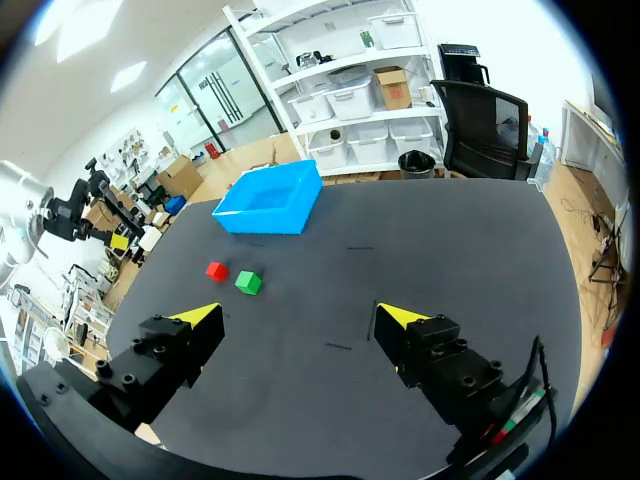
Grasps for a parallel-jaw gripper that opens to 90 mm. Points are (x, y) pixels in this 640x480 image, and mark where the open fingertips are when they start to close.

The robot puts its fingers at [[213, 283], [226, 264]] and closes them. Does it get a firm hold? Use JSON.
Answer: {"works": true}

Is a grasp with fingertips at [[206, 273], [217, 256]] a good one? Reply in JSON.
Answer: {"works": false, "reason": "misses"}

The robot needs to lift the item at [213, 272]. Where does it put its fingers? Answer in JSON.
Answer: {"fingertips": [[211, 283], [227, 263]]}

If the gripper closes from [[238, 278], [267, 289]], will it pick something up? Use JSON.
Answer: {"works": true}

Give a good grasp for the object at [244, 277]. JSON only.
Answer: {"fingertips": [[241, 294], [263, 277]]}

